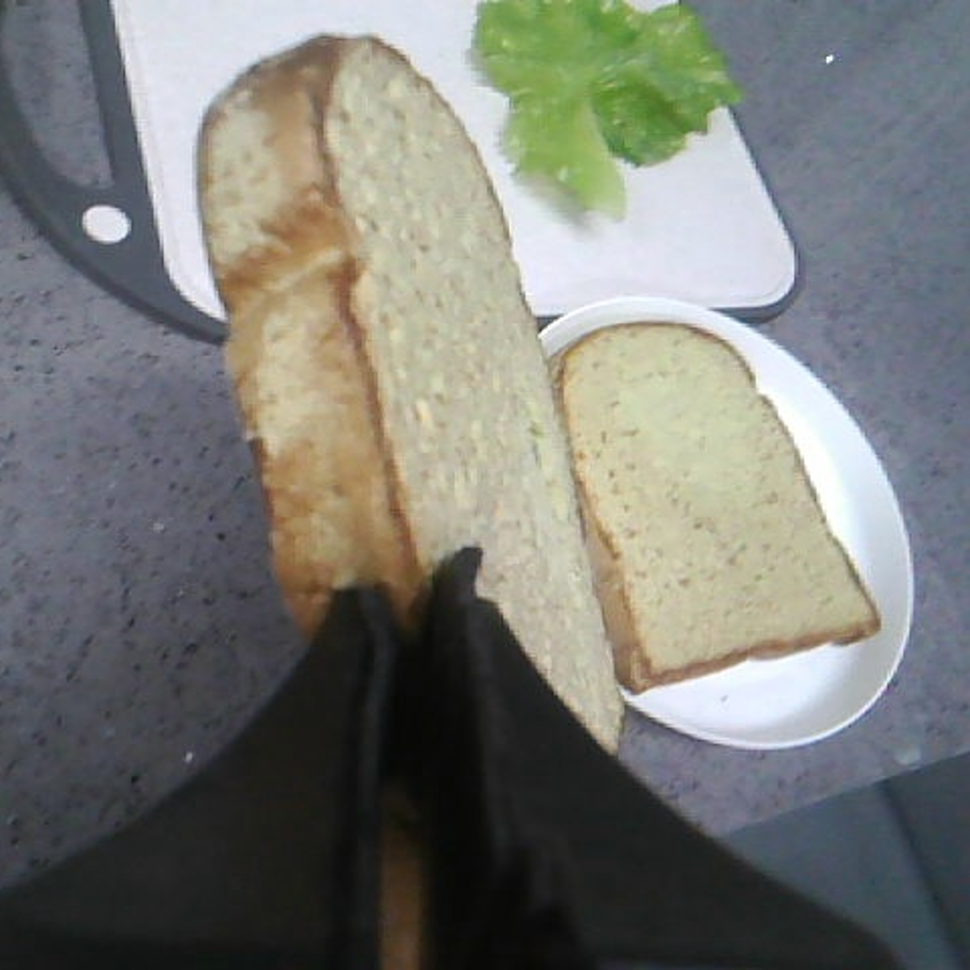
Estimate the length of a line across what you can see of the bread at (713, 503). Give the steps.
Actual size: about 13.6 cm
Edge pixels: (673, 325), (749, 656)
Size in the image = sqrt((749 - 673)^2 + (656 - 325)^2) = 340 px
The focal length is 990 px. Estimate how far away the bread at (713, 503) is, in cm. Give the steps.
Depth = focal length * actual size / size in the image = 990 * 13.6 / 340 = 39.6 cm
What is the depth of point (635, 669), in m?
0.34
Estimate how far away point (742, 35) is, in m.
0.56
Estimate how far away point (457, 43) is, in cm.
46.8
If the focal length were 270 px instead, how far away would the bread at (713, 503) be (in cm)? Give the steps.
Depth = focal length * actual size / size in the image = 270 * 13.6 / 340 = 10.8 cm
